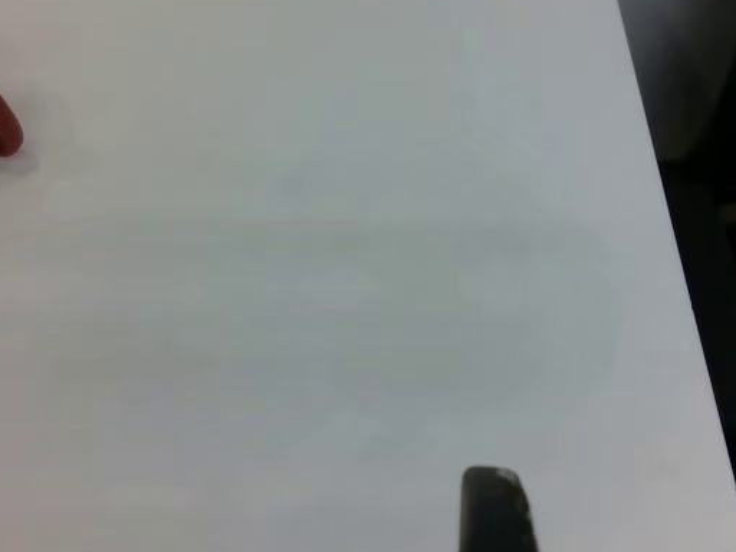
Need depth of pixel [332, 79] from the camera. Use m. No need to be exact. 0.59 m, roughly.
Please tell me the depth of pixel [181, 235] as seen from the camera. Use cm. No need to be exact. It's about 52 cm away.
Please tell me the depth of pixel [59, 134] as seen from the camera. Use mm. Approximately 557 mm.
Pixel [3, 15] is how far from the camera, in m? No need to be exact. 0.60 m or so.
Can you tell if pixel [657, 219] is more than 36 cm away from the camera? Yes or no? Yes
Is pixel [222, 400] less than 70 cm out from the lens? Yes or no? Yes
